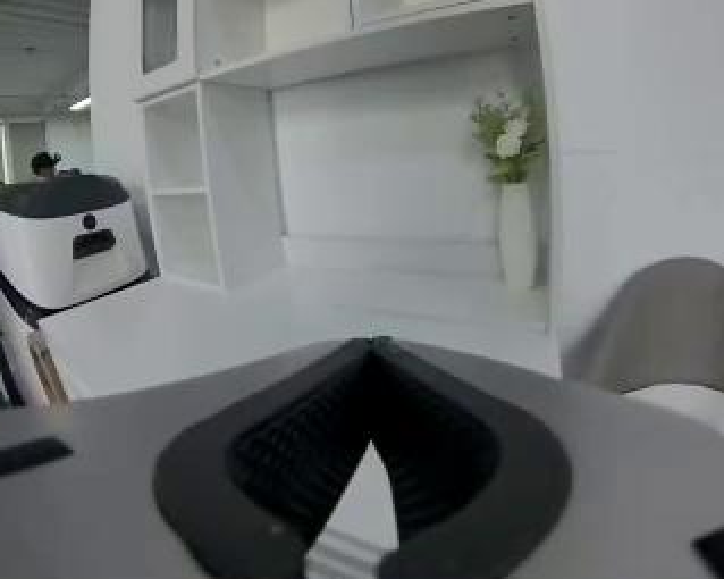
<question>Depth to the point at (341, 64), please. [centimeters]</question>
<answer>approx. 62.2 cm</answer>
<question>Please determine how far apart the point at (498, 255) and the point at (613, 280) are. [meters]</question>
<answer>approx. 0.256 m</answer>
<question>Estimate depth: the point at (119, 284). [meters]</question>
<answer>approx. 1.131 m</answer>
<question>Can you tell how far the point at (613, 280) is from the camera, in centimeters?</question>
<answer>approx. 63.9 cm</answer>
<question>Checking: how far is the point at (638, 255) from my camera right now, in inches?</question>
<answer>approx. 23.5 in</answer>
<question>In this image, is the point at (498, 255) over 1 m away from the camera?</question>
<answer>no</answer>
